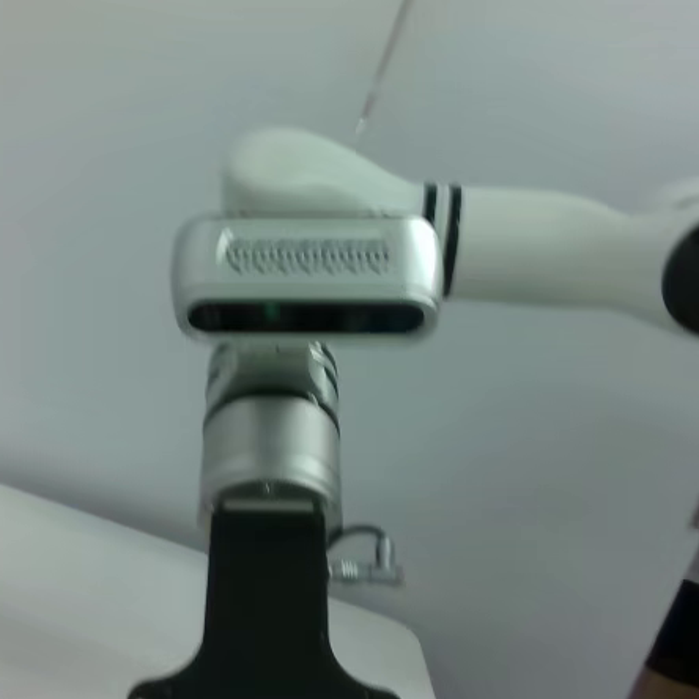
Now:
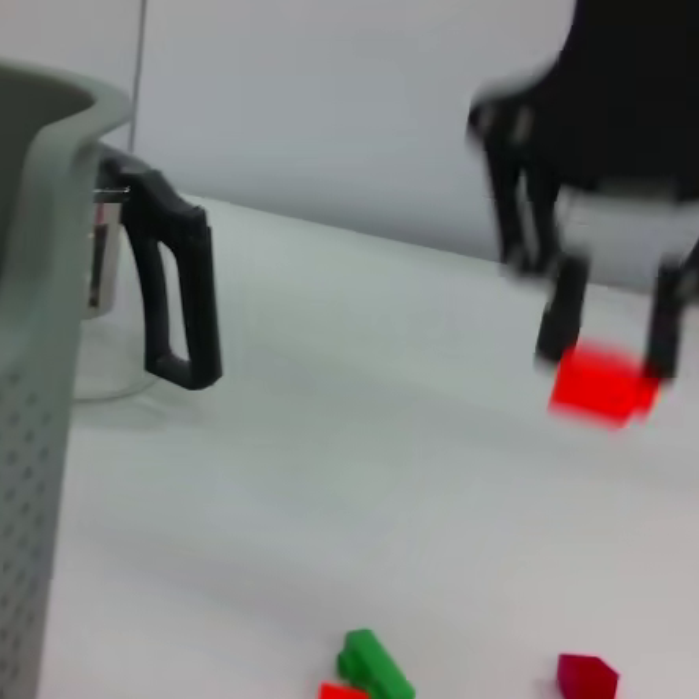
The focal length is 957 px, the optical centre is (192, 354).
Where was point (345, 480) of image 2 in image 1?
out of view
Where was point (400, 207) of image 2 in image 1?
[78, 472]
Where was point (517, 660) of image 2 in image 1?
out of view
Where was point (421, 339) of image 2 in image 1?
[73, 634]
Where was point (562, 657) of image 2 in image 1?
out of view
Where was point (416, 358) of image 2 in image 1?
[64, 659]
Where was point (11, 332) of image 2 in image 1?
out of view
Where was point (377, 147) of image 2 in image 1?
[60, 415]
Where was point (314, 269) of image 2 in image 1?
out of view
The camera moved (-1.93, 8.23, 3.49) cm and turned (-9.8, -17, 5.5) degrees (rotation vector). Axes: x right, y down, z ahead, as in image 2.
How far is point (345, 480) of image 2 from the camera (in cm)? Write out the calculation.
Match in image 1: out of view, so can't triangulate
Estimated depth ≈ 45.6 cm
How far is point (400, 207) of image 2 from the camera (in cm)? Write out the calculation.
Match in image 1: (78, 472)
Lens distortion: small
With the camera's turn undone = (78, 472) rotated by (9.8, 17, -5.5) degrees = (368, 304)
Disparity in y = 304 - 207 = 97 px
Pixels from centre = 304 - 354 = -50 px
Depth = (focal length · move down - pixels from centre · move ahead) / disparity = (957 · 8.23 - (-50) · 3.49) / 97 = (7876.11 - (-174.5)) / 97 = 8050.61 / 97 = 83.0 cm
